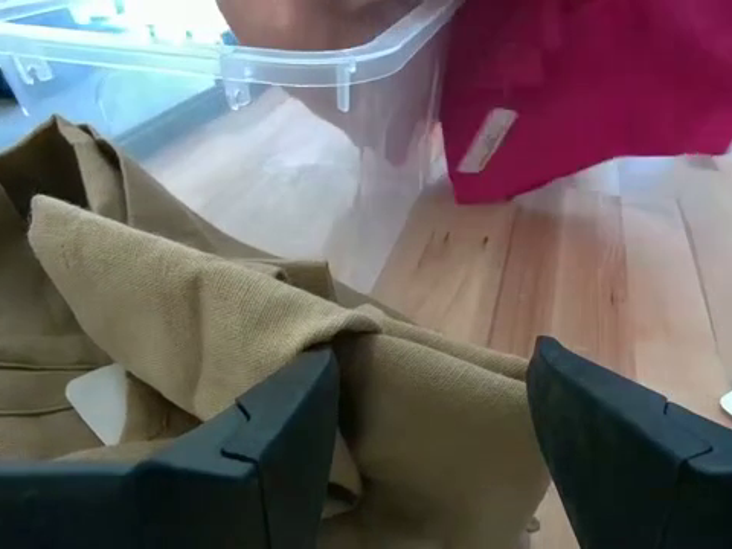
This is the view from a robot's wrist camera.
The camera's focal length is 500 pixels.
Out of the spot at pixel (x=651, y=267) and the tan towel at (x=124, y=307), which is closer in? the tan towel at (x=124, y=307)
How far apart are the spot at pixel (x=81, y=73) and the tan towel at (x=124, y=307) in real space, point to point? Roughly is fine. around 6 in
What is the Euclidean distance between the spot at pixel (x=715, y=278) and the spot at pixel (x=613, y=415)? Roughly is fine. around 12 in
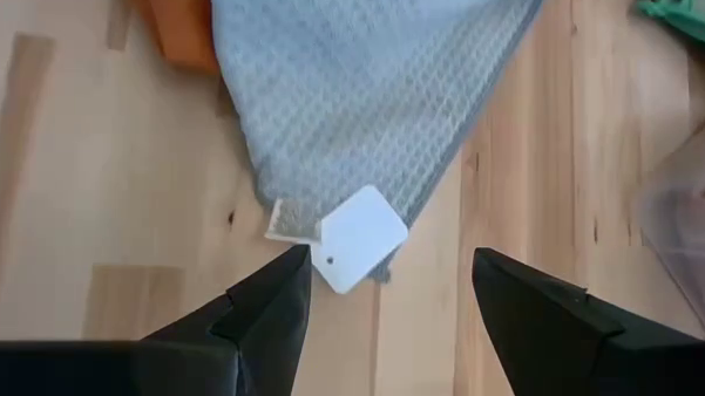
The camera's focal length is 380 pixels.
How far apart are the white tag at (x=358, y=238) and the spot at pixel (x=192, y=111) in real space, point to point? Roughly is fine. around 4 in
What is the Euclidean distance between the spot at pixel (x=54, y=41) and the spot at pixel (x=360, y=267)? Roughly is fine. around 7 in
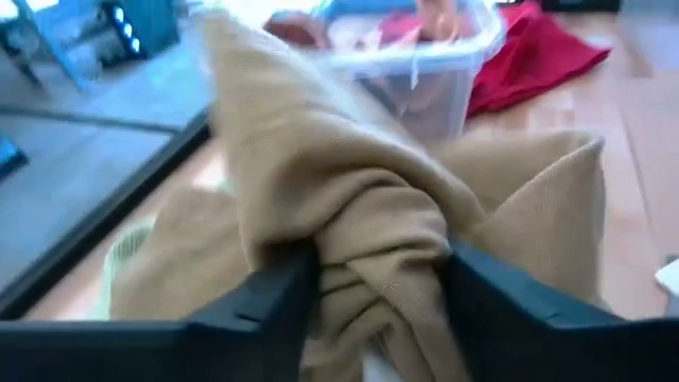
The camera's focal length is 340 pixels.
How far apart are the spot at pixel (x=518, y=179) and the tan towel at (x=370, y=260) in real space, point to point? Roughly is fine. around 3 in
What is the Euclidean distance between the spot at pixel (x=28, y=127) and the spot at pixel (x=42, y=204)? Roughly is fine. around 43 in
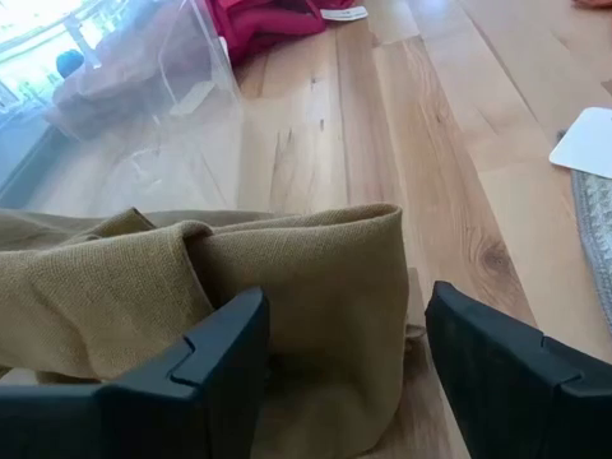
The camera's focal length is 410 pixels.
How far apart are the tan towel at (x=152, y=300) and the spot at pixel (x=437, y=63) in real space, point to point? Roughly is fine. around 11 in
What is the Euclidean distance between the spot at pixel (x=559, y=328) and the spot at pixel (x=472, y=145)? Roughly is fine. around 5 in
